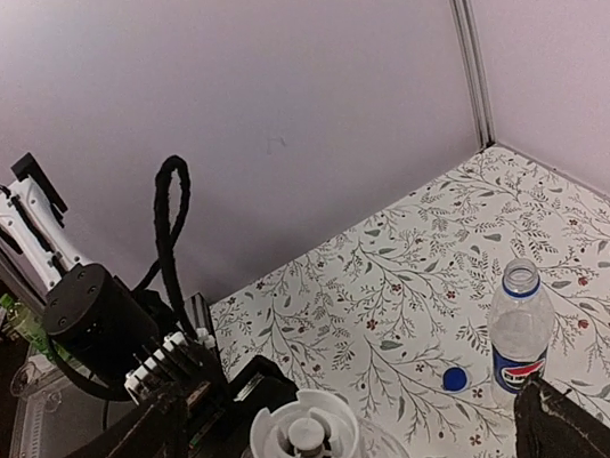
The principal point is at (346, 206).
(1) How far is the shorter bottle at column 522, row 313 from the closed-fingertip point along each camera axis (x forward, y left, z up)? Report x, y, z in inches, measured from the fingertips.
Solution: (7.2, -5.4, -1.3)
